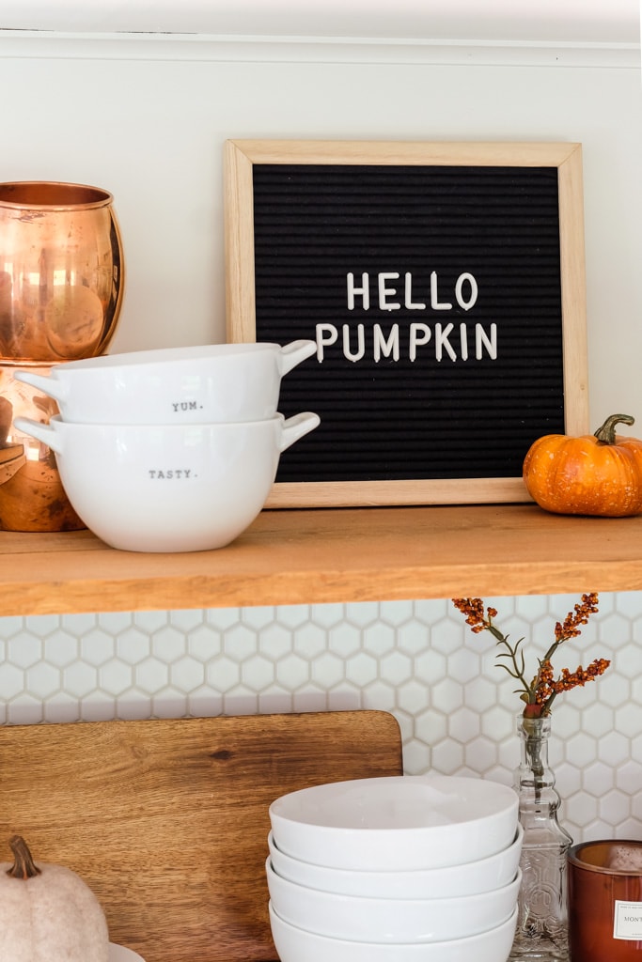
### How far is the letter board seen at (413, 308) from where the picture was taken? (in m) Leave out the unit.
1.120

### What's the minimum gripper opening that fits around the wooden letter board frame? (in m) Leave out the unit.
0.262

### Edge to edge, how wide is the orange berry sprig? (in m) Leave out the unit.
0.116

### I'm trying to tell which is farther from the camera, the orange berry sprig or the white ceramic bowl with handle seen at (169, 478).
orange berry sprig

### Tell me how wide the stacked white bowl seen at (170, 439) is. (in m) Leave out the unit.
0.163

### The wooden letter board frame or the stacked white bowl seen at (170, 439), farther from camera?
wooden letter board frame

